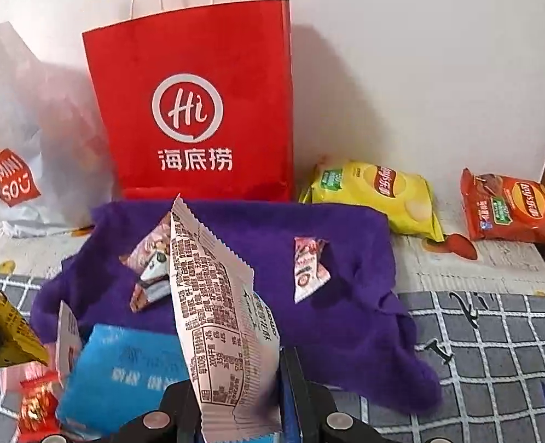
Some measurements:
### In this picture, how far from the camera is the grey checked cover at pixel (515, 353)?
approximately 257 millimetres

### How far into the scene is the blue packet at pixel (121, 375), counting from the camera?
approximately 195 millimetres

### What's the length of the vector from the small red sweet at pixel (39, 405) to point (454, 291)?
approximately 410 millimetres

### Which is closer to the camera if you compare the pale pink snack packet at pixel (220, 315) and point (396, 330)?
the pale pink snack packet at pixel (220, 315)

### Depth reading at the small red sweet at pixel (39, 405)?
approximately 197 millimetres

